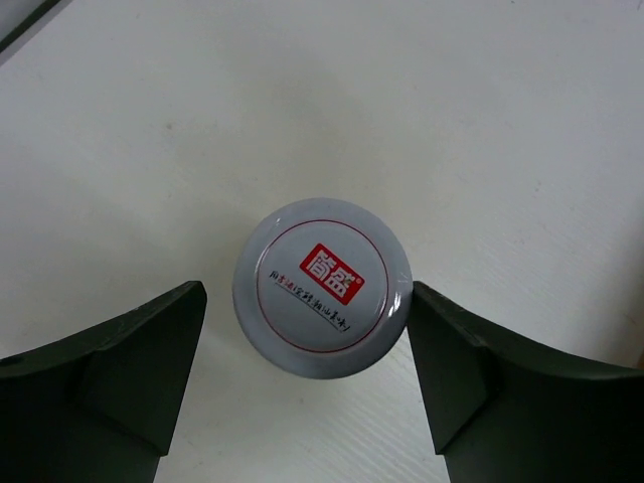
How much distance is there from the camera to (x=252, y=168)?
0.774 ft

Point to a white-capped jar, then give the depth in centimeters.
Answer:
(322, 287), 13.2 centimeters

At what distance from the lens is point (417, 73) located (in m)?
0.256

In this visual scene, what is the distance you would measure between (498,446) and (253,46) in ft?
0.832

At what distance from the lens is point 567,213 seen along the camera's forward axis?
24.7cm

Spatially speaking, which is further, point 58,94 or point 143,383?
point 58,94

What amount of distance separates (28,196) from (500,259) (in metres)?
0.281

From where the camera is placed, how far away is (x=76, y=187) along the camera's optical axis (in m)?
0.226

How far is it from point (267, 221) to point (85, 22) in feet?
0.704

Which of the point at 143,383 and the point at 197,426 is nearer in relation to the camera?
the point at 143,383

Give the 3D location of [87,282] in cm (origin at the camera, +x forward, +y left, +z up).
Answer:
(21.7, 12.7, -2.0)

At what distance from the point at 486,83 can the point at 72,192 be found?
268 mm

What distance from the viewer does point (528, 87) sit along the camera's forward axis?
0.261 meters

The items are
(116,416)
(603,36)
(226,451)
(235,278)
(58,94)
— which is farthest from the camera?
(603,36)

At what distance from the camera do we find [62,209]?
0.223 metres

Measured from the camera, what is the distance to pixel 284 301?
13.0cm

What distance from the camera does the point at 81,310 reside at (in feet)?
0.704

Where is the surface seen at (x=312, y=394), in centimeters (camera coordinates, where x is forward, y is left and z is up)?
(21.6, 0.1, -8.2)
